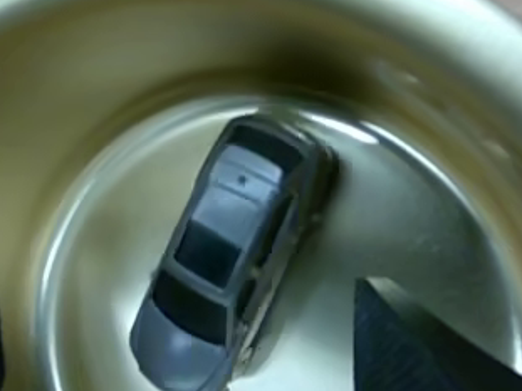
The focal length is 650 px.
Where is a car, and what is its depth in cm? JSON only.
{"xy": [266, 178], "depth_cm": 12.9}
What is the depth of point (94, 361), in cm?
17.0
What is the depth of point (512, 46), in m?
0.08
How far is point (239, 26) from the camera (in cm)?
11.8
